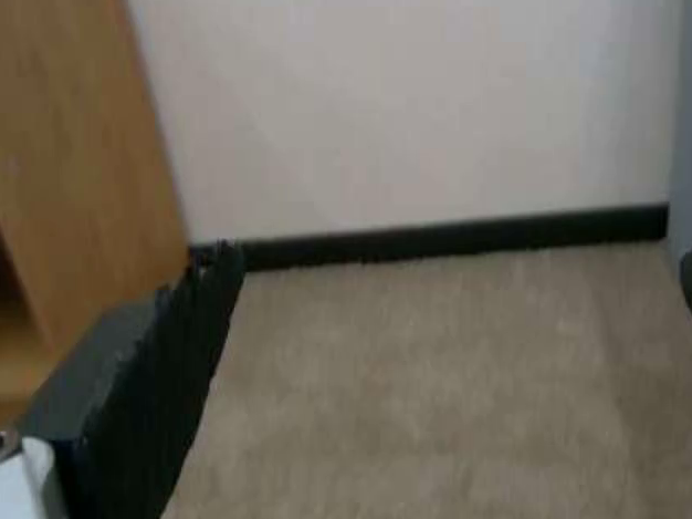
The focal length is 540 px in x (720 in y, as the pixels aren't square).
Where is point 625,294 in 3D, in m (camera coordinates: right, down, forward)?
(0.418, 0.040, 0.755)

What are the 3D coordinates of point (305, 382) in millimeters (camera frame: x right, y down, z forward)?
(-54, 129, 770)

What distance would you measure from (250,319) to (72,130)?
1.053 ft

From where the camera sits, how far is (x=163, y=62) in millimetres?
916

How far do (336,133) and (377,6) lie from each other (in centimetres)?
16.7

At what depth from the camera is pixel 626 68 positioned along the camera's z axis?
0.76m

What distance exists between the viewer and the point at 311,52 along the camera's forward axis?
85.8 cm

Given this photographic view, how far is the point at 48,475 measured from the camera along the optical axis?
0.07 m

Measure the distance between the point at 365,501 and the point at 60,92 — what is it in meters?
0.55

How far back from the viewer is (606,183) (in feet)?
2.70

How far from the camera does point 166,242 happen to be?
94.8 cm

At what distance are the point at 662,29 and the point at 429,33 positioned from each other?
0.34 m

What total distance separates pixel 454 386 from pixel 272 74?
47.1cm

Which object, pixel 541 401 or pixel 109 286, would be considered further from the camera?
pixel 109 286

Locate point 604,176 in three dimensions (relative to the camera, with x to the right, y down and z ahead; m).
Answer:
(0.418, -0.101, 0.821)

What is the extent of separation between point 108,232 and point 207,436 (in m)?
0.27

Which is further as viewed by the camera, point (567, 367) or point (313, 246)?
point (313, 246)

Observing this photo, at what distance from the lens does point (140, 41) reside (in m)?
0.91

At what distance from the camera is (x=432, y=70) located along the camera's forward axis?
2.707 ft

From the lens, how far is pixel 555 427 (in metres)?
0.61

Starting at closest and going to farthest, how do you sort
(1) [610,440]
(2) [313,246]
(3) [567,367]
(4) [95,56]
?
(1) [610,440]
(3) [567,367]
(4) [95,56]
(2) [313,246]

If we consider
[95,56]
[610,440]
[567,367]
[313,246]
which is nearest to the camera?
[610,440]
